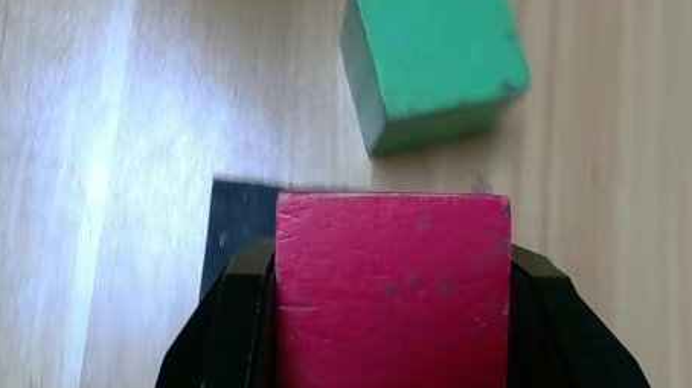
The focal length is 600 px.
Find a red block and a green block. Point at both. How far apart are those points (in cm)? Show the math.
Red block: at (390, 306), depth ≈ 10.2 cm
Green block: at (435, 47), depth ≈ 15.9 cm
Difference in the image plane ≈ 6.4 cm
Depth difference = 15.9 - 10.2 = 5.7 cm
Distance = √(difference in the image plane² + depth difference²) = √(6.4² + 5.7²) = 8.6 cm
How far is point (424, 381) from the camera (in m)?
0.10
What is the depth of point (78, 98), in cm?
19.1
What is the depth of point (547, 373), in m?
0.10
